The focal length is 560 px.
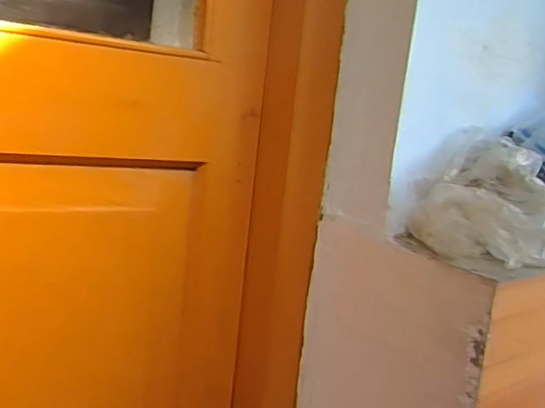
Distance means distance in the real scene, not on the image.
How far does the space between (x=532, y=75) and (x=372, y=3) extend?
0.681ft

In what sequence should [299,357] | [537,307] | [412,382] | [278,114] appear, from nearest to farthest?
[412,382] → [278,114] → [299,357] → [537,307]

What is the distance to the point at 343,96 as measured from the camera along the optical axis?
23.31 inches

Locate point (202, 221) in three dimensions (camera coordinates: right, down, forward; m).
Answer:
(-0.077, 0.019, 0.629)

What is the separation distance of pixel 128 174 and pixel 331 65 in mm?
243

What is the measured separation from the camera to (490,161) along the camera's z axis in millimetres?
532

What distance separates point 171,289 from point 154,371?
0.094 m

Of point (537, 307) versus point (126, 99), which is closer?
point (126, 99)

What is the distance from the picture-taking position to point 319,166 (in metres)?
0.614

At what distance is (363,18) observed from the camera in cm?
56.6

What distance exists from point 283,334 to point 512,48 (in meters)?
0.407

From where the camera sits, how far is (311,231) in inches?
24.57

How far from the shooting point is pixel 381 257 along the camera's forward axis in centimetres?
56.0

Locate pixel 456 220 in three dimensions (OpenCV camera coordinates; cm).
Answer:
(16.9, 1.5, 50.8)

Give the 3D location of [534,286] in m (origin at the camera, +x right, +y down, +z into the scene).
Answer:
(0.398, 0.126, 0.832)

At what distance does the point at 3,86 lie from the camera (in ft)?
1.697

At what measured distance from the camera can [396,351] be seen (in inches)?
21.84

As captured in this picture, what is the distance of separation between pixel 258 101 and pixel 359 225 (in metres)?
0.173

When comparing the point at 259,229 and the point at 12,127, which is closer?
the point at 12,127

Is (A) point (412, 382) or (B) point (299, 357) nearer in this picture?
(A) point (412, 382)

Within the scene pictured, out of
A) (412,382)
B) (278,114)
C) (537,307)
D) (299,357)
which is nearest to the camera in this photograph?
(412,382)

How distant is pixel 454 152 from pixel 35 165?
41.7 cm

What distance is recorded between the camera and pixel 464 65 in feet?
1.913
